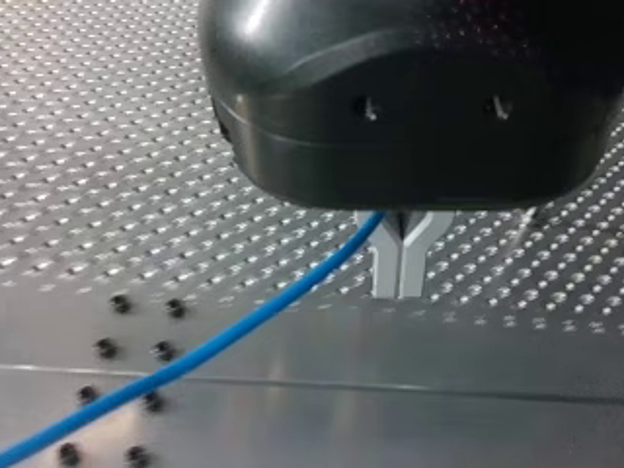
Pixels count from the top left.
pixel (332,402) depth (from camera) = 12 inches.
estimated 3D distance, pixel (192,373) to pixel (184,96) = 11 inches.
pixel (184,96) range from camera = 20 inches.
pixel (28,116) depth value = 19 inches.
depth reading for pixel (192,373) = 13 inches.
